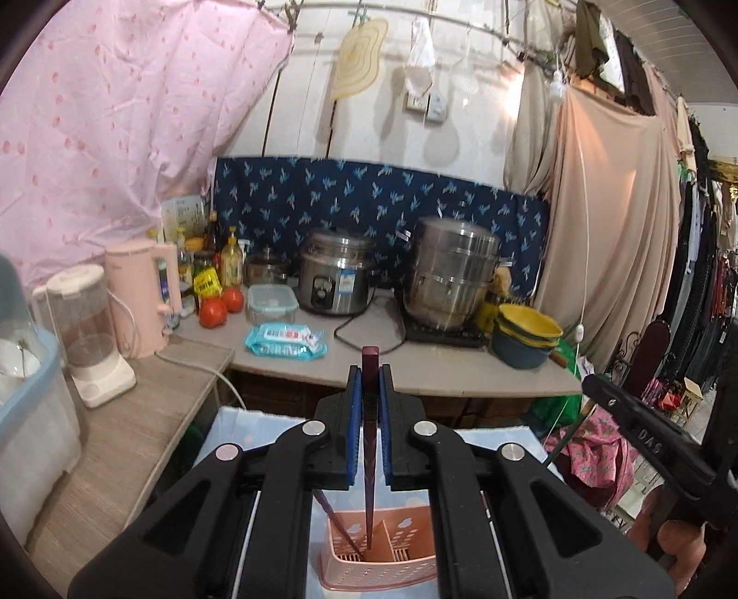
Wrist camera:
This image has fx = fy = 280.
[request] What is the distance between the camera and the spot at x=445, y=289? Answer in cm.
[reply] It's 80cm away.
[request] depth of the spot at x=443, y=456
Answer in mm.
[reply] The depth is 65mm.
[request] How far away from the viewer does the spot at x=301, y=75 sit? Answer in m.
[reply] The depth is 0.94m.
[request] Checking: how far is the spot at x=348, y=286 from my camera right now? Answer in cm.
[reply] I'd estimate 88cm.
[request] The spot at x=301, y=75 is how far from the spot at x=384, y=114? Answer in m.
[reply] They're about 0.42m apart.
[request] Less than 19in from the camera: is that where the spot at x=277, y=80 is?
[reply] nope
